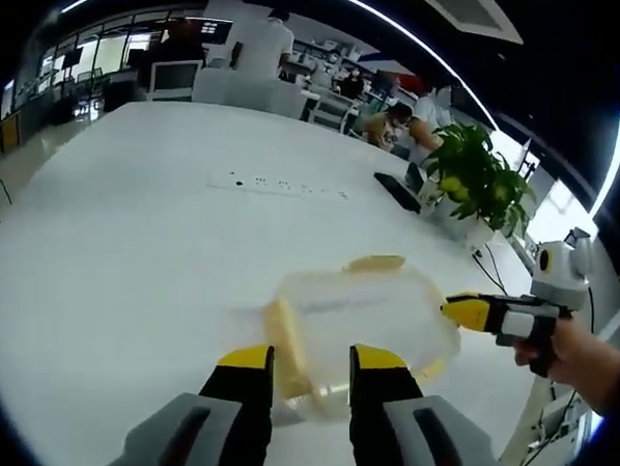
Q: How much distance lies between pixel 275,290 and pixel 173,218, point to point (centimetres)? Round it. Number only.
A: 16
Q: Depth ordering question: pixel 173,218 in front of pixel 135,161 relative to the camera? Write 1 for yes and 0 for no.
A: 1
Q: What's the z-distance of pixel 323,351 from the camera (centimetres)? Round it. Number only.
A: 19
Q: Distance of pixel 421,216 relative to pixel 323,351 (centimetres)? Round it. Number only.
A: 51
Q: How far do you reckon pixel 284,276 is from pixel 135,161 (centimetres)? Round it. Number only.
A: 35
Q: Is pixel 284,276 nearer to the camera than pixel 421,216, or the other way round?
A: pixel 284,276
